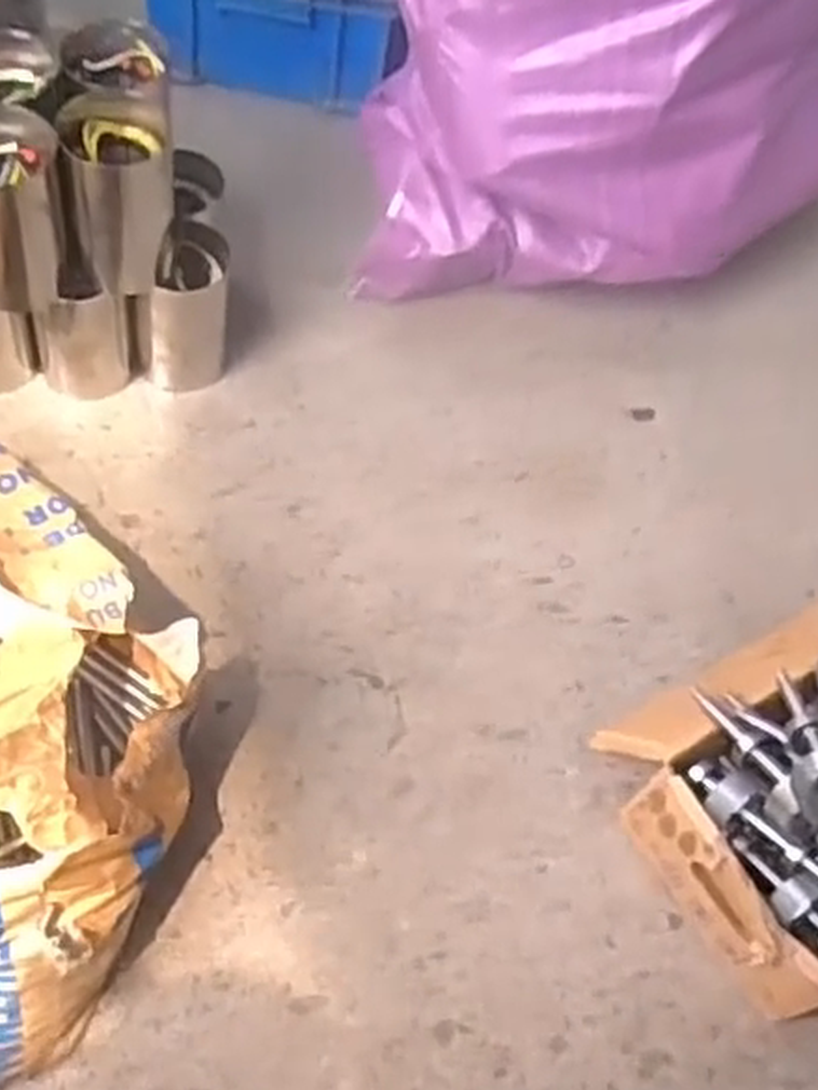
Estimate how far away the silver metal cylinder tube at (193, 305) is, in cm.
104.9
